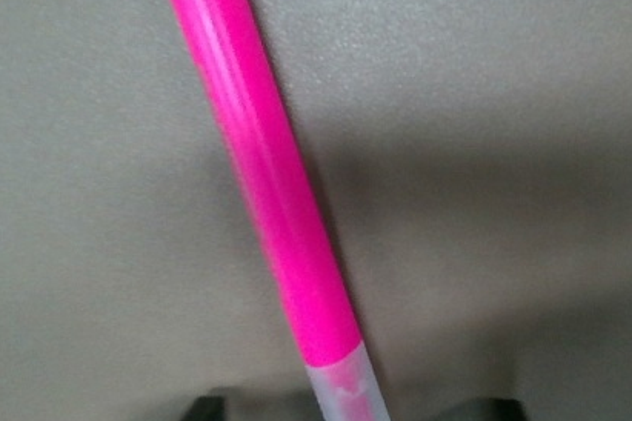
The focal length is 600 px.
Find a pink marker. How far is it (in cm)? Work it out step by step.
Pixel: (211, 6)
Endpoints: (256, 225), (316, 205)
Apparent size = sqrt((316 - 256)^2 + (225 - 205)^2) = 63 px
Actual size: about 1.4 cm
Depth = focal length * actual size / apparent size = 600 * 1.4 / 63 = 13.3 cm
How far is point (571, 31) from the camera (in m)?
0.132
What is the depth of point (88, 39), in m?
0.137
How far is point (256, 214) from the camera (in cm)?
13.4
